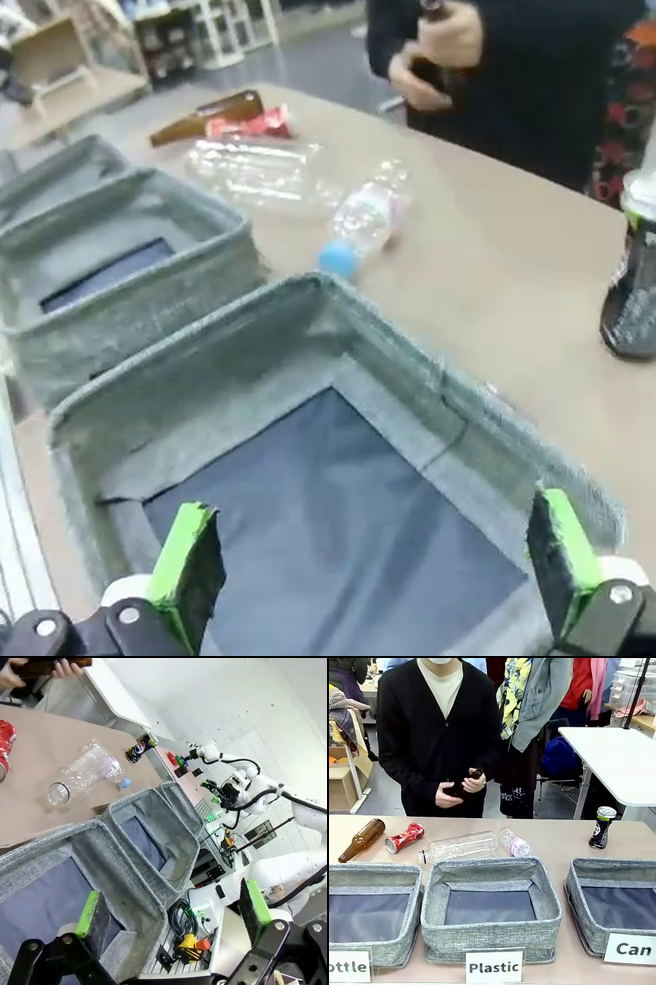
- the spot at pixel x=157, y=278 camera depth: 42.6 centimeters.
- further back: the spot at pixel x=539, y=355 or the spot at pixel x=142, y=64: The spot at pixel x=142, y=64.
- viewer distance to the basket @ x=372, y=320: 36.4 centimeters.
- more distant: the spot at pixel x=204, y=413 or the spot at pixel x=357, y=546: The spot at pixel x=204, y=413.
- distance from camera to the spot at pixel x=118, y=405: 37.9 centimeters.
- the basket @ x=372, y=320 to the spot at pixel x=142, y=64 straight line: 490.0 centimeters.
